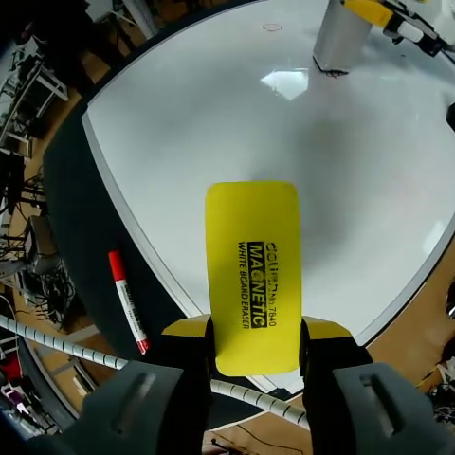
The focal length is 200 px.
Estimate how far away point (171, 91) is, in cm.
21.0
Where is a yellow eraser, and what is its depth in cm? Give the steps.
Position in the image: (253, 220)
Endpoints: (209, 280), (301, 276)
Span in pixels = √((301 - 209)² + (280 - 276)²) = 92 px
Real span ≈ 4.3 cm
Depth = focal length · real span / span in pixels = 200 · 4.3 / 92 = 9.3 cm
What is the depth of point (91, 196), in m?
0.214
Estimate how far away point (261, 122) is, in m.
0.199
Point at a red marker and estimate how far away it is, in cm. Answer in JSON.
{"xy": [139, 334], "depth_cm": 19.1}
